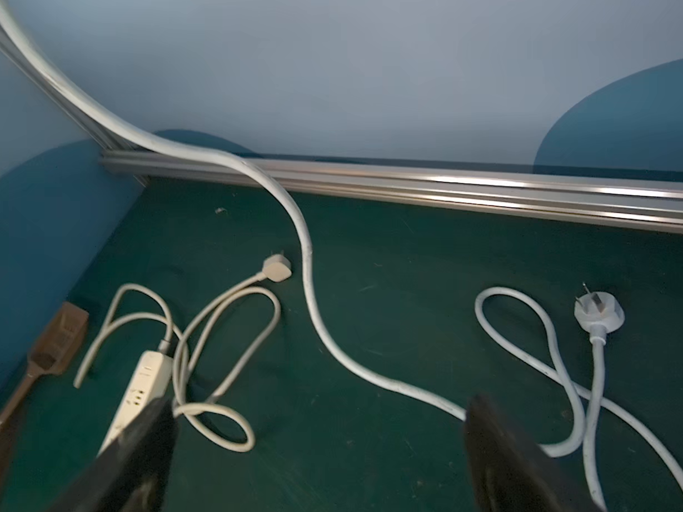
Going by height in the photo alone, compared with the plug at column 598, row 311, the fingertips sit lower.
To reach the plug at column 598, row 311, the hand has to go right.
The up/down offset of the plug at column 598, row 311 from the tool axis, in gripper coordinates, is 0.148 metres down.
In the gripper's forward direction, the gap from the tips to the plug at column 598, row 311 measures 0.218 metres.
